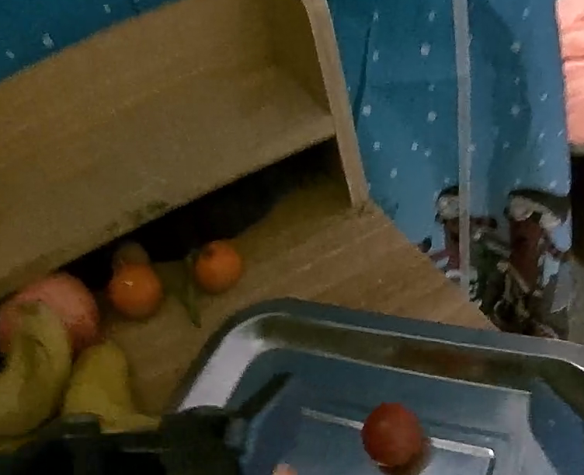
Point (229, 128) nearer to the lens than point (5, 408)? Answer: Nope.
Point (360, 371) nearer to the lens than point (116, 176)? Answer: Yep.
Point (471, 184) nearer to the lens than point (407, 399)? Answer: Nope.
